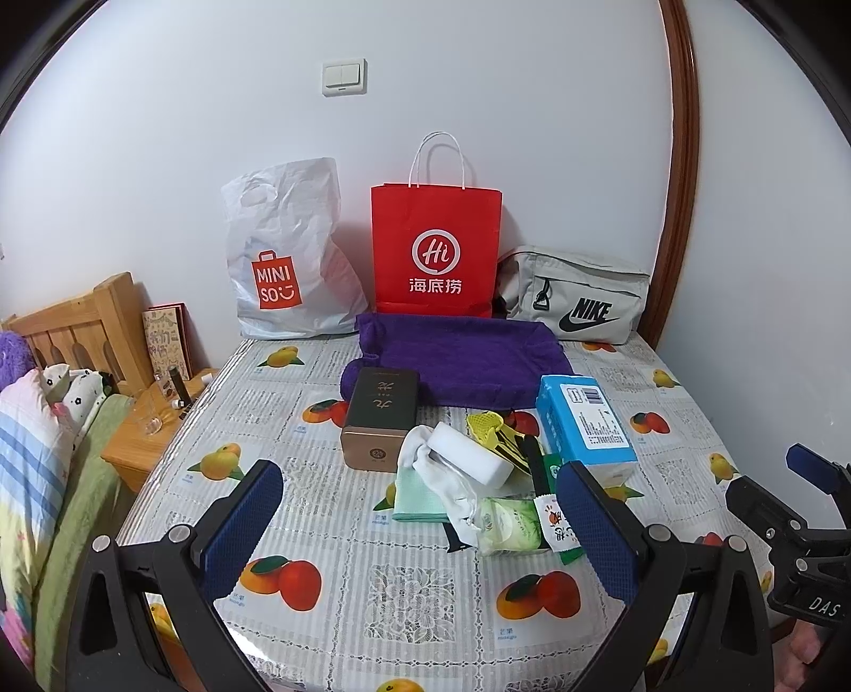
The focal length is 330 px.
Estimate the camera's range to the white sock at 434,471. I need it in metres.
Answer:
That's 0.319 m.
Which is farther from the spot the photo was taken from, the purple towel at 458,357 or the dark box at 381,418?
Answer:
It would be the purple towel.
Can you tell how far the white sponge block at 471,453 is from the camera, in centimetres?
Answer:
About 30.2 cm from the camera.
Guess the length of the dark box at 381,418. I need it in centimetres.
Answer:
Roughly 13.5 cm at its longest.
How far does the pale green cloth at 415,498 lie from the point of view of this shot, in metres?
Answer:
I'd estimate 0.318 m.
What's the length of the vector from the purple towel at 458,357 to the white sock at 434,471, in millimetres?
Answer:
Somewhere around 275 mm.
